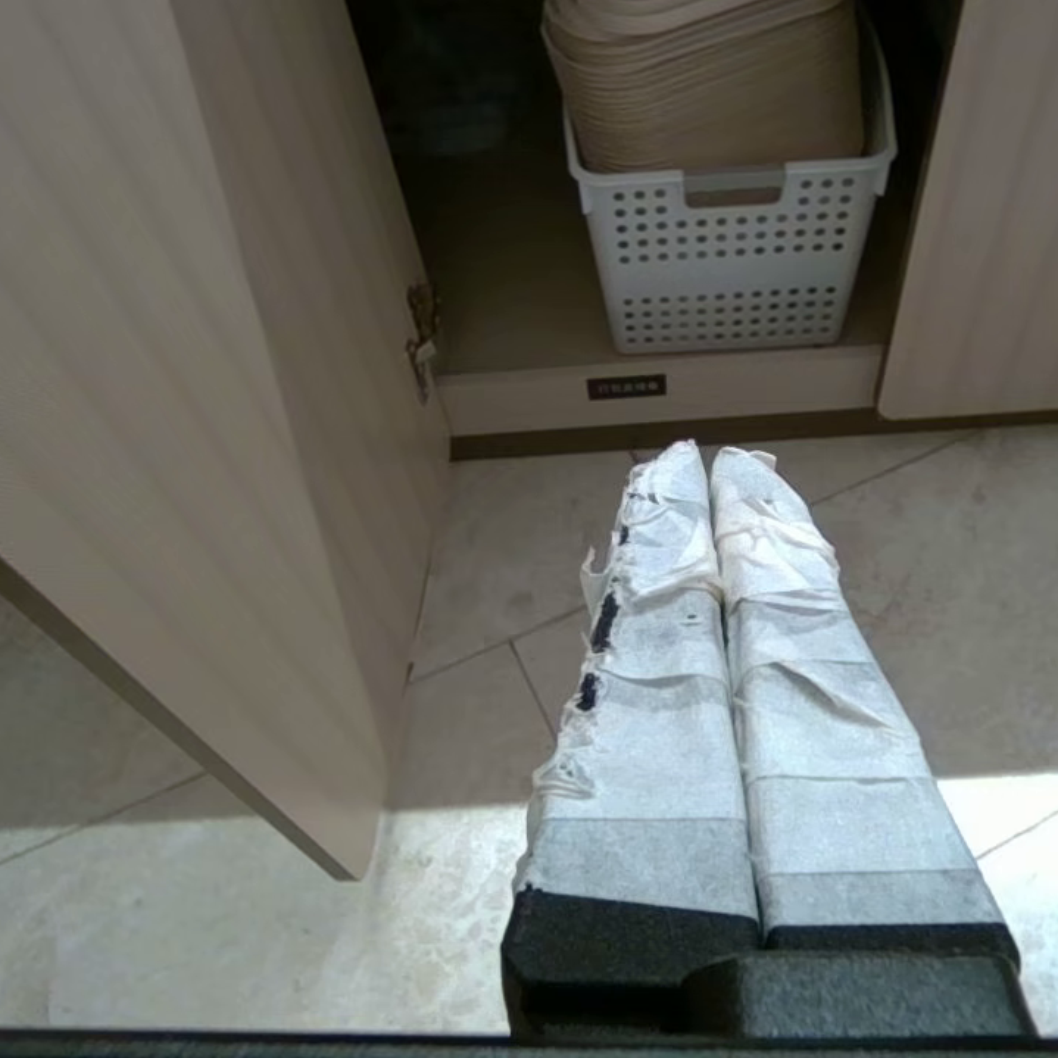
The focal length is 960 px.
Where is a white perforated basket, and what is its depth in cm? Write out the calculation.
Location: (726, 275)
Edges: (595, 249), (888, 173)
Apparent span = sqrt((888 - 595)**2 + (249 - 173)**2) = 303 px
Real span ~ 24.0 cm
Depth = focal length * real span / apparent span = 960 * 24.0 / 303 = 76.0 cm
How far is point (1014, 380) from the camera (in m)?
0.837
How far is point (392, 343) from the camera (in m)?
0.721
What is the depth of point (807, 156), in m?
0.776
